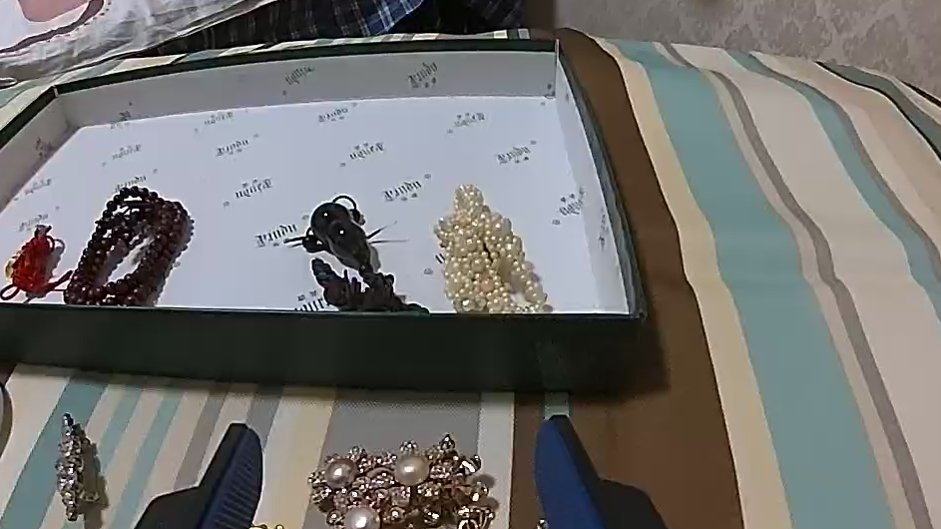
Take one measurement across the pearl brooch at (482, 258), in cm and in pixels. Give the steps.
Actual span ≈ 3.0 cm
Endpoints: (444, 277), (521, 240)
Span in pixels = √((521 - 444)² + (277 - 240)²) = 85 px
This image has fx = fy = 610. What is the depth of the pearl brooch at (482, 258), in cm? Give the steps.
Distance from the camera = focal length × actual span / span in pixels = 610 × 3.0 / 85 = 21.5 cm
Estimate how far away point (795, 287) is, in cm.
20.6
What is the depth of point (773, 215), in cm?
23.9
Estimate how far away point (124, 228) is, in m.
0.260
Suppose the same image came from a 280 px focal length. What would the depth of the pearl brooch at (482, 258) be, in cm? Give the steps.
Distance from the camera = focal length × actual span / span in pixels = 280 × 3.0 / 85 = 9.9 cm
